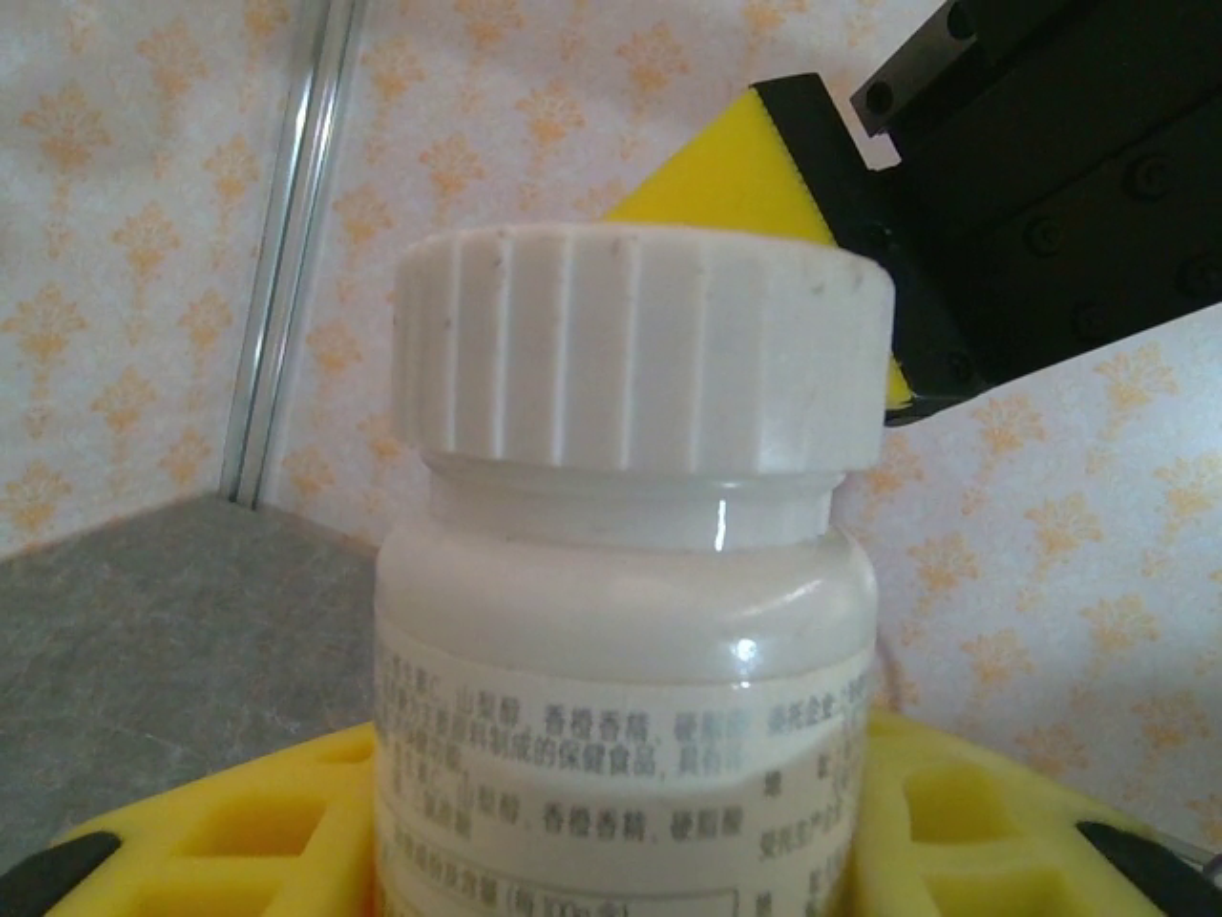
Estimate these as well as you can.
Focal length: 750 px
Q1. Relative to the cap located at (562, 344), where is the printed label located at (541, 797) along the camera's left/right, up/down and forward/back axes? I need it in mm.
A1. left by 1 millimeter, down by 28 millimeters, forward by 1 millimeter

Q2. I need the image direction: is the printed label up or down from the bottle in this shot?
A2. down

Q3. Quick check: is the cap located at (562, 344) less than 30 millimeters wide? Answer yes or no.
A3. yes

